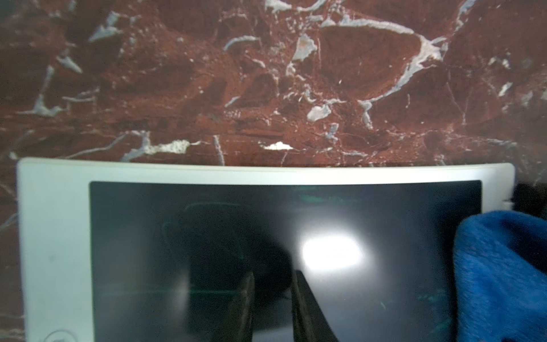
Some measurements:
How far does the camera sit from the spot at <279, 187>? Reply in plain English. The distance between the lens and the spot at <279, 187> is 0.10 m.
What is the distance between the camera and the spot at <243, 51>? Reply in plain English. From the viewpoint of this photo, the spot at <243, 51> is 0.10 m away.
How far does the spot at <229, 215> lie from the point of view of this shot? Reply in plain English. From the lens, the spot at <229, 215> is about 0.10 m away.
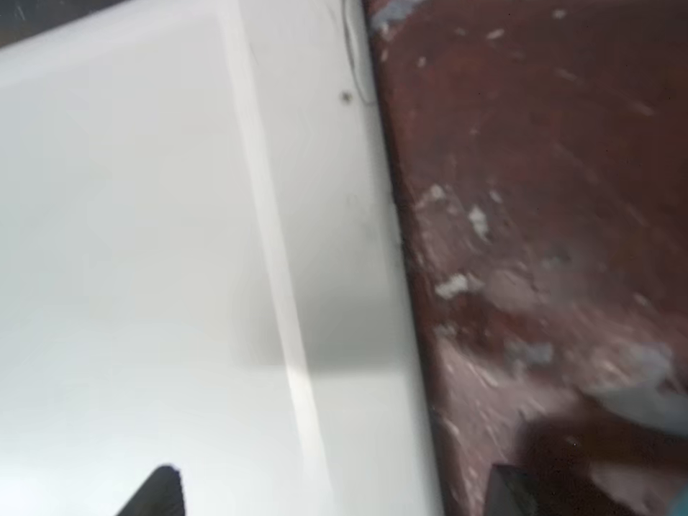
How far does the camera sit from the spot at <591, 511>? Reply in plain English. The distance between the lens and the spot at <591, 511> is 0.10 m.
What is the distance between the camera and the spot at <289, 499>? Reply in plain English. From the viewpoint of this photo, the spot at <289, 499> is 0.13 m away.
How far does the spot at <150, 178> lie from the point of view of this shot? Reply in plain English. From the lens, the spot at <150, 178> is about 0.12 m away.
